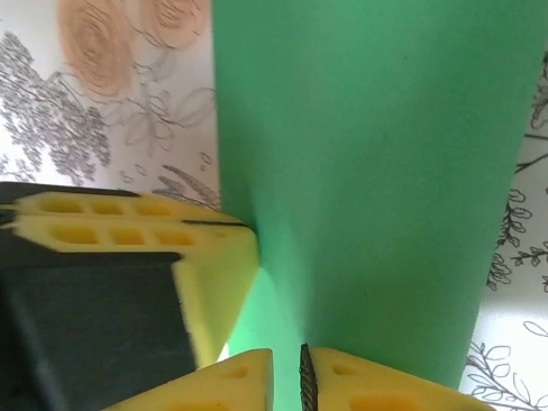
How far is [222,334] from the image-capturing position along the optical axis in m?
0.12

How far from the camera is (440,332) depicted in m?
0.10

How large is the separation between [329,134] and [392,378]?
0.06 metres

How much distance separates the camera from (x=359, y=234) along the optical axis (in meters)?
0.10

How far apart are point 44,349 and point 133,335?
0.02m

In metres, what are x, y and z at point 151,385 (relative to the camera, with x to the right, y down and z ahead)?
(-0.029, 0.043, 0.104)

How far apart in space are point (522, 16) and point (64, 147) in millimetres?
172

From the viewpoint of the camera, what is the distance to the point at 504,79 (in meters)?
0.08

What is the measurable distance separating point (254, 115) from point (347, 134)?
0.03 meters

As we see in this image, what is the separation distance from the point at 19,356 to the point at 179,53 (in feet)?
0.29

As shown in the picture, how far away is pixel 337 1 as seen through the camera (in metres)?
0.09

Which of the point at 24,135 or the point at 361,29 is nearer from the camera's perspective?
the point at 361,29

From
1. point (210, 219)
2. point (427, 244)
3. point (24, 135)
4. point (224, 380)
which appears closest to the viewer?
point (224, 380)

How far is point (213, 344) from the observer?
11.2 centimetres

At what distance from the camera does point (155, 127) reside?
5.77 inches

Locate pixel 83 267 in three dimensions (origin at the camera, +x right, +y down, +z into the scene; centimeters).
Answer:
(-3.7, 1.2, 8.7)

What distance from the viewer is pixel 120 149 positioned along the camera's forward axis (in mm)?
162

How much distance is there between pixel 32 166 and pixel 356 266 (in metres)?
0.17

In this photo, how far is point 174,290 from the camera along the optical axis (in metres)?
0.10

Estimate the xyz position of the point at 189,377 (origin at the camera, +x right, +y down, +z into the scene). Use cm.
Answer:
(-1.5, 3.0, 7.6)

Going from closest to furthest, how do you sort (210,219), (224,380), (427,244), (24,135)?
(224,380)
(427,244)
(210,219)
(24,135)

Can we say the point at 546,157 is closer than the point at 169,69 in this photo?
Yes

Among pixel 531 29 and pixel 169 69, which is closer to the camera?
pixel 531 29
